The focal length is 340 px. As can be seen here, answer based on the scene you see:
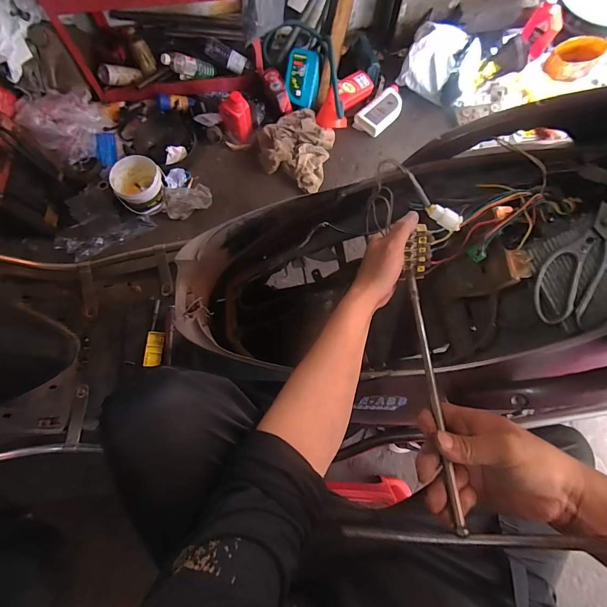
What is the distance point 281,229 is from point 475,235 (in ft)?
1.030

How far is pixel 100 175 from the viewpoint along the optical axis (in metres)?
1.173

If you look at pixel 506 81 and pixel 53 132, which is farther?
pixel 506 81

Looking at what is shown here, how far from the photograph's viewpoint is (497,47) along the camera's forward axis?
1469mm

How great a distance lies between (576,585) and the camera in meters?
0.948

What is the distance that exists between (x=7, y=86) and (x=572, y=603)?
220.2 centimetres

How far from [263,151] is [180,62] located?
0.411 meters

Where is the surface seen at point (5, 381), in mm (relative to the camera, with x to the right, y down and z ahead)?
(-604, 156, 670)

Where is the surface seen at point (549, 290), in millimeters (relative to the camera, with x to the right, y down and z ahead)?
(289, -17, 418)

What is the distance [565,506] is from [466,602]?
16.7 centimetres

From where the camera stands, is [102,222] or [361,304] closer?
[361,304]

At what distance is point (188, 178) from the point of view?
4.082 feet

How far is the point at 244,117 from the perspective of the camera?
1.199 meters

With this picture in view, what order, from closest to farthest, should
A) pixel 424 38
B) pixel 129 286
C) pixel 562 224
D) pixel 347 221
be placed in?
1. pixel 562 224
2. pixel 347 221
3. pixel 129 286
4. pixel 424 38

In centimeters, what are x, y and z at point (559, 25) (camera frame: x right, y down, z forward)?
(98.6, -107.9, 133.3)

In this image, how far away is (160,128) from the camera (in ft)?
4.182

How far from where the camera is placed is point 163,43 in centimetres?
125.9

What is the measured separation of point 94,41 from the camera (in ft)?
3.620

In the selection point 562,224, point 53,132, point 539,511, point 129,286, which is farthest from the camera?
point 53,132

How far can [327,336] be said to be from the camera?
41.2 centimetres

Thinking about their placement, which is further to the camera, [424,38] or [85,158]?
[424,38]

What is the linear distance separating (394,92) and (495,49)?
529mm

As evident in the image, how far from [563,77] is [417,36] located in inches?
24.49
